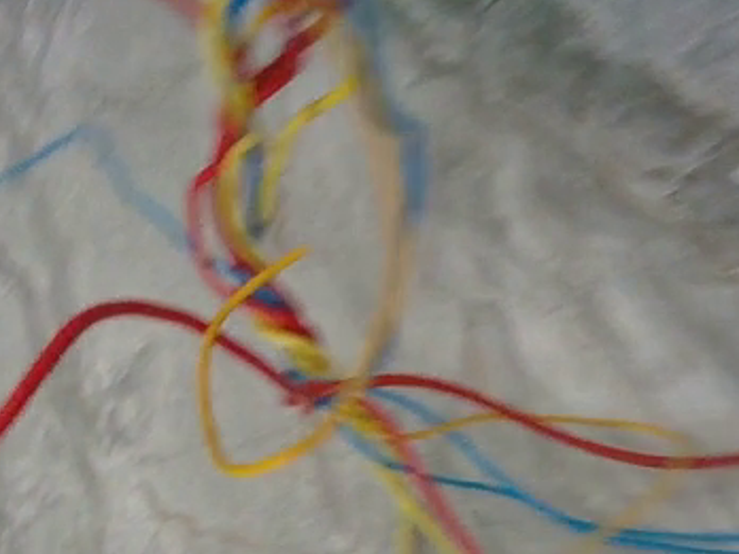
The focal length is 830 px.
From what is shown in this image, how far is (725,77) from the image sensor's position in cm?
29.7

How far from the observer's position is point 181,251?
323 mm

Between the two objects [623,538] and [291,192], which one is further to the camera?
[291,192]

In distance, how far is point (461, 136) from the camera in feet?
1.033

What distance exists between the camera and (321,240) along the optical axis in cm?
30.8

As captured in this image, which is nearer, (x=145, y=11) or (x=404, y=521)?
(x=404, y=521)

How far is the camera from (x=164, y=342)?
0.994ft

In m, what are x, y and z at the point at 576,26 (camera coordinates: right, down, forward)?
(0.078, -0.095, 0.328)

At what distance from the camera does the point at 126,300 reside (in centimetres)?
31.8

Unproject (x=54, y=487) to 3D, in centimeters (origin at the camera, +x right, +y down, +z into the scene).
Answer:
(-11.2, 7.5, 28.4)

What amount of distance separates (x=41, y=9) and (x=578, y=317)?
336 millimetres

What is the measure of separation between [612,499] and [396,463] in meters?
0.063

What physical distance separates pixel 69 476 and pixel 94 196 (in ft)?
0.417

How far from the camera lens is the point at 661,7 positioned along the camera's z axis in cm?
32.1

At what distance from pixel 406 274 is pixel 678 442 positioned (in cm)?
10.2

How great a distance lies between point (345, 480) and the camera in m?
0.257

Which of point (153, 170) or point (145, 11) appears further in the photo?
point (145, 11)

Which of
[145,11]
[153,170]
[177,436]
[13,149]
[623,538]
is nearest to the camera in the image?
[623,538]

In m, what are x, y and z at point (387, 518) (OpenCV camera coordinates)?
(0.005, 0.073, 0.247)

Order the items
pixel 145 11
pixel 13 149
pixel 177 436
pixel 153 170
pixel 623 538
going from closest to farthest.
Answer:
1. pixel 623 538
2. pixel 177 436
3. pixel 153 170
4. pixel 13 149
5. pixel 145 11

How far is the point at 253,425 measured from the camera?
10.84 inches

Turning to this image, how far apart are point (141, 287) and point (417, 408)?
0.124 m

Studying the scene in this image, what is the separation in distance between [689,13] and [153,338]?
23.0 cm
